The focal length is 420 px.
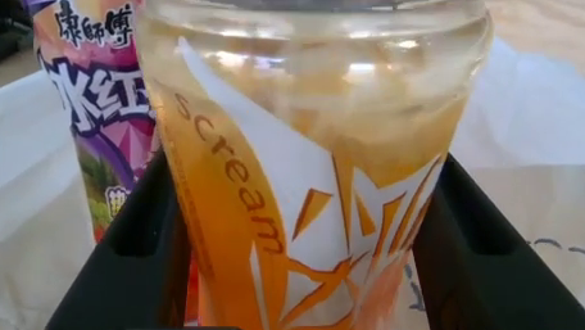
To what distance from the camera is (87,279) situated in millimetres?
72

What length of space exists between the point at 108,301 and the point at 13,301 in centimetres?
17.8

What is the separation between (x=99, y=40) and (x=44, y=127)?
0.348 feet

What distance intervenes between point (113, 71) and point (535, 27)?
0.421 metres

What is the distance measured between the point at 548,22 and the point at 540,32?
11 millimetres

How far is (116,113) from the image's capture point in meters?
0.132

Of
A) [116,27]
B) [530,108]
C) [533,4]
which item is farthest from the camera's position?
[533,4]

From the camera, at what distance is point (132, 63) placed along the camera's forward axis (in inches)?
4.75

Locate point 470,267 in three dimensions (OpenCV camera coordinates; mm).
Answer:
(32, 19, 78)

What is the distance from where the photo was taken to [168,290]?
0.246ft

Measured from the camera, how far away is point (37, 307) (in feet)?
0.664

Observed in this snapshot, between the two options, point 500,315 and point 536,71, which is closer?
point 500,315

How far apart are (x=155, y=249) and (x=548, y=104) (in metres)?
0.153

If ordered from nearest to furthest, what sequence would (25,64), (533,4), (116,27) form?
(116,27)
(533,4)
(25,64)

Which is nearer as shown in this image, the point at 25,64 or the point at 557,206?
the point at 557,206

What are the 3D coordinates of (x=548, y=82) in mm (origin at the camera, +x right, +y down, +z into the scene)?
(98, -32, 163)

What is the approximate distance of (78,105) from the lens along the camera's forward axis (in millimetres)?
131

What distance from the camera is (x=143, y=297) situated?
0.228 ft

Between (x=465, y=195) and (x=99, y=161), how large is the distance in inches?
4.71

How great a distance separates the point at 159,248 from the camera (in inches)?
3.13

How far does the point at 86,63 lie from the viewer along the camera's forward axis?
0.392 feet

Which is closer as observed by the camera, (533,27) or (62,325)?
(62,325)

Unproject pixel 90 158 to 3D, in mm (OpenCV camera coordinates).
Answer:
(-73, -2, 147)
